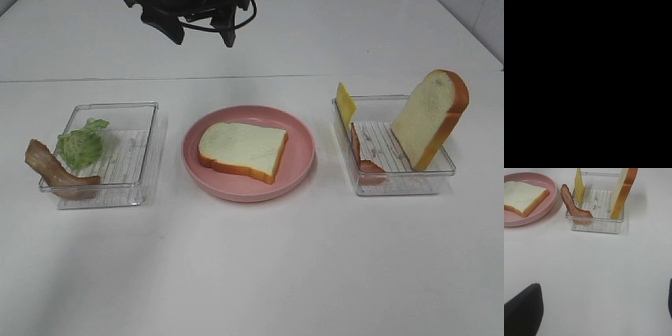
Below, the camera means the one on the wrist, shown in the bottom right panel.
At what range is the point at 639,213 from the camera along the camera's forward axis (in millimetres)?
515

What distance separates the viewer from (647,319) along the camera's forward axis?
1.143 ft

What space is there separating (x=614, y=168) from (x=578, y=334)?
525mm

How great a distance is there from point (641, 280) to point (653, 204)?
9.60 inches

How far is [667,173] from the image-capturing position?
62.2 cm

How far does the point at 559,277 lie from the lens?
1.345 ft

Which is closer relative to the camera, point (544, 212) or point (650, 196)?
point (544, 212)

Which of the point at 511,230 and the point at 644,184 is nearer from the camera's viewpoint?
the point at 511,230

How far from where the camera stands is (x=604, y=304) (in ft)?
1.214

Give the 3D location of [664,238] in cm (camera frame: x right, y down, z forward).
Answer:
(18.0, -3.0, 45.7)

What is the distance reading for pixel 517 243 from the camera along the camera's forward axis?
47.1 centimetres

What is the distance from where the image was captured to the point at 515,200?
52.7 centimetres

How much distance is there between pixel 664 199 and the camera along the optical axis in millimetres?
545

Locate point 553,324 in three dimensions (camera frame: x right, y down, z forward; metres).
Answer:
(-0.058, 0.124, 0.355)

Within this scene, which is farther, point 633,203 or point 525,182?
point 525,182

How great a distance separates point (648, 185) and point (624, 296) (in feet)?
1.221

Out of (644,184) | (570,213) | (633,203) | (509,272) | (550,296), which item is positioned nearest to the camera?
(550,296)

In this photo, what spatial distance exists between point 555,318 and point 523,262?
14.7 centimetres

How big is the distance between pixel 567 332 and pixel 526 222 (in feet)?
0.908

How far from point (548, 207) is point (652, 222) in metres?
0.265

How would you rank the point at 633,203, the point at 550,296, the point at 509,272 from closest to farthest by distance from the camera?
the point at 550,296 < the point at 509,272 < the point at 633,203

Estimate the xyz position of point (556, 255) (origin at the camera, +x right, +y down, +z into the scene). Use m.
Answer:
(-0.070, 0.007, 0.445)

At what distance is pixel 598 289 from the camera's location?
0.389 m
